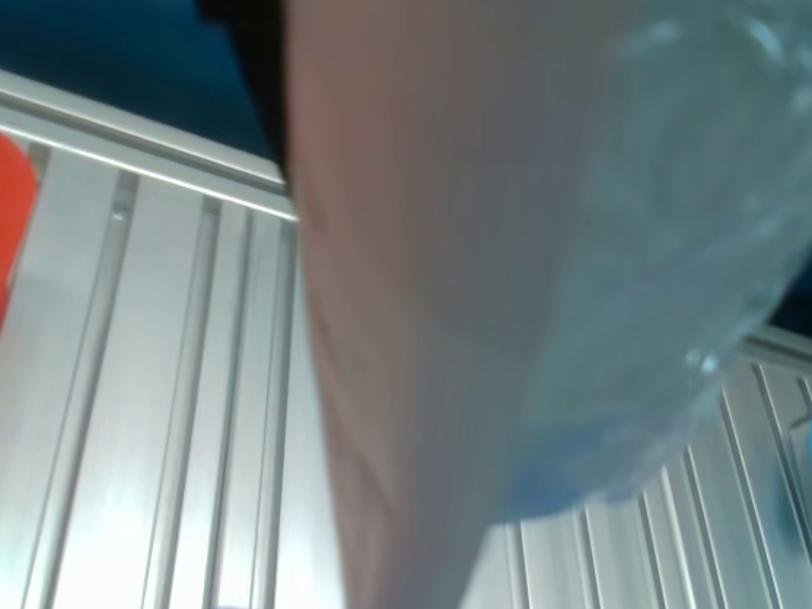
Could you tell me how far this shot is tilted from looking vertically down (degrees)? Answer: 44
